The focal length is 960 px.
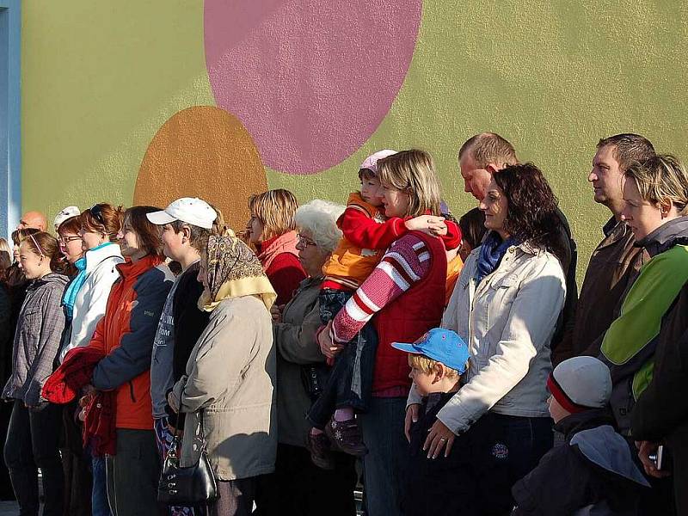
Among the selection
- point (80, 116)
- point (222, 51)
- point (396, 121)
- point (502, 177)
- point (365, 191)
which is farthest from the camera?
point (80, 116)

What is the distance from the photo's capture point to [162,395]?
443 cm

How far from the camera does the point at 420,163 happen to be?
3.89 metres

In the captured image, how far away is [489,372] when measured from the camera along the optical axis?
3.28m

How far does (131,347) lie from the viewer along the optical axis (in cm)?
464

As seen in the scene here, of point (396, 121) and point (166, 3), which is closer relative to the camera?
point (396, 121)

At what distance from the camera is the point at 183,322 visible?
436 cm

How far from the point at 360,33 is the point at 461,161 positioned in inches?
96.0

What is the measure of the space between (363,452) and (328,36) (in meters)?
3.61

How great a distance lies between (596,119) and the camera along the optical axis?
489 centimetres

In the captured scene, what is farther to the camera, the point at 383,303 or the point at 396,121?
the point at 396,121

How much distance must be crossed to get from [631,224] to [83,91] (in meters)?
7.15

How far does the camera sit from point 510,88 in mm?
5312

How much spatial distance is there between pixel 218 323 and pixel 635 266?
173cm

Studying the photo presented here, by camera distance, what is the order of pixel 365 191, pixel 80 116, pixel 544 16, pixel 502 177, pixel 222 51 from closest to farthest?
pixel 502 177
pixel 365 191
pixel 544 16
pixel 222 51
pixel 80 116

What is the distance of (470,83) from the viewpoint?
5.55 m

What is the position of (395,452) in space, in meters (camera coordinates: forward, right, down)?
(3.79, 0.20, 0.77)

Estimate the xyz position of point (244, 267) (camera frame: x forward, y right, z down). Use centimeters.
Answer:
(425, -44, 4)

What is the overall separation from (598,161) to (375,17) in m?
2.82

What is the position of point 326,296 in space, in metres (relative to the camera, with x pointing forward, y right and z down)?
(4.07, -0.07, 0.16)

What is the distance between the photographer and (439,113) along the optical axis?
5.77 meters

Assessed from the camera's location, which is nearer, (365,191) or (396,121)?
(365,191)

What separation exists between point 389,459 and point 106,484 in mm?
1847
